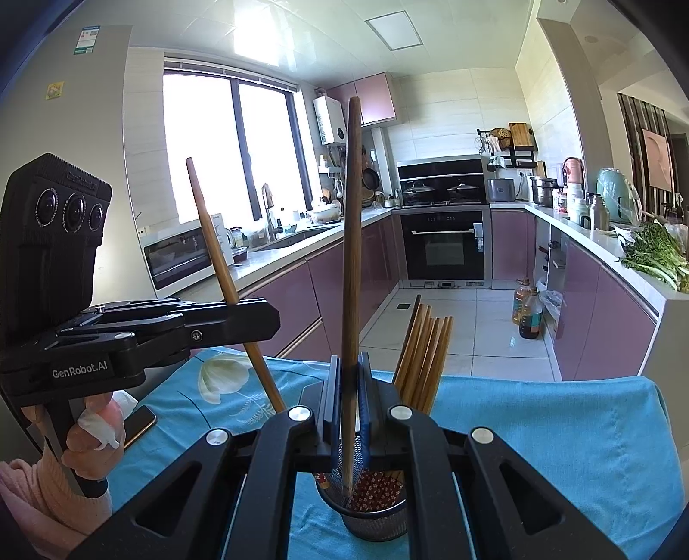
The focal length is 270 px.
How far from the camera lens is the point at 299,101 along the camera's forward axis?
198.9cm

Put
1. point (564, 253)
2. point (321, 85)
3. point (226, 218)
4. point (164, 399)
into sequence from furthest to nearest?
point (321, 85) → point (226, 218) → point (564, 253) → point (164, 399)

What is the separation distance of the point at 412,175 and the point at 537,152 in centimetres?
139.9

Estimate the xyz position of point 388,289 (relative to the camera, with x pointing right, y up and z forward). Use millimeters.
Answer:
(384, 80, 2368)

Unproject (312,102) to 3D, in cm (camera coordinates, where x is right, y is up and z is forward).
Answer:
(-32.5, 194.0, 208.2)

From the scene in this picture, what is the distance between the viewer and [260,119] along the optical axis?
1.753 meters

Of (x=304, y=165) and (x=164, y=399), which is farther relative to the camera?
(x=304, y=165)

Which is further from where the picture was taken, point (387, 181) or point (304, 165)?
point (387, 181)

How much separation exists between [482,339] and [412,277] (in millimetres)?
1078

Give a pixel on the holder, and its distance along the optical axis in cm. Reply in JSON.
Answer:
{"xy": [375, 517], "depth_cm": 13.6}

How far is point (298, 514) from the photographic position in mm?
216

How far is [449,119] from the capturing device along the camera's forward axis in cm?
214.2

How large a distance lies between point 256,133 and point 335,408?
225.3cm

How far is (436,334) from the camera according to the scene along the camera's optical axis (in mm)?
191

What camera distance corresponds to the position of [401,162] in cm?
249.5

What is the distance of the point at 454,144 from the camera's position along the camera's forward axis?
2.242 m

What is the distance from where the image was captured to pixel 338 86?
2200 millimetres

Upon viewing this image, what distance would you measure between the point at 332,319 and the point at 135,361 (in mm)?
1409
